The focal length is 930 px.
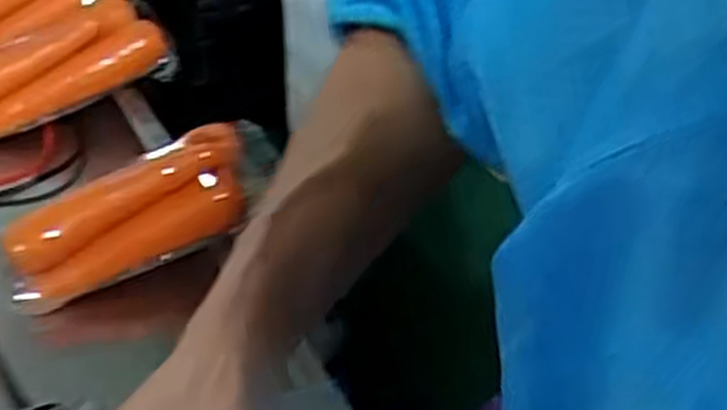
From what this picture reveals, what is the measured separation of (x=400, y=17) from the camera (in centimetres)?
38.1

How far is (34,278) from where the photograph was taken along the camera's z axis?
2.212 ft

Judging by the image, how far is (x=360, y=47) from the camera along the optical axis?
0.395m

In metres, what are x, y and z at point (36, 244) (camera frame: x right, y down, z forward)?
(-0.240, 0.029, 0.672)

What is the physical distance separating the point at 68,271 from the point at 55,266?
0.012 m

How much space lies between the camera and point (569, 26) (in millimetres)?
302

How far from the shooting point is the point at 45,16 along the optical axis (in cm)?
85.9

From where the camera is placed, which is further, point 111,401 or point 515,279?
point 111,401

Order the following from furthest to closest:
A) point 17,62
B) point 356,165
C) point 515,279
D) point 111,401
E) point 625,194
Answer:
point 17,62, point 111,401, point 356,165, point 515,279, point 625,194

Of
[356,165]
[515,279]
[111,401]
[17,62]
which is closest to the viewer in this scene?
[515,279]

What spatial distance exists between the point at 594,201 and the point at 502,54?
3.02 inches

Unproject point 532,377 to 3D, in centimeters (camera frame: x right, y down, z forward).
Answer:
(5.9, 6.0, 32.6)

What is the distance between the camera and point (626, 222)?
0.265 metres

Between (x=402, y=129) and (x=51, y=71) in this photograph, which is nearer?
(x=402, y=129)

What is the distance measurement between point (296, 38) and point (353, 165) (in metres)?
0.478

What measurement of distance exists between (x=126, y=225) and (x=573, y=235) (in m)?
0.469

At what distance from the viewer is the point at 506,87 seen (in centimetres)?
32.3

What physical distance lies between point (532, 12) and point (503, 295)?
0.099 meters

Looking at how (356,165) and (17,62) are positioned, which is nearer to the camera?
(356,165)

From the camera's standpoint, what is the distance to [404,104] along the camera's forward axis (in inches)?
14.83

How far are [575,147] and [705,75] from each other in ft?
0.152

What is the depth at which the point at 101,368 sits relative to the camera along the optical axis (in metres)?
0.666

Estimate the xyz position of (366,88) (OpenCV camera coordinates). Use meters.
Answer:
(0.001, -0.048, 0.380)
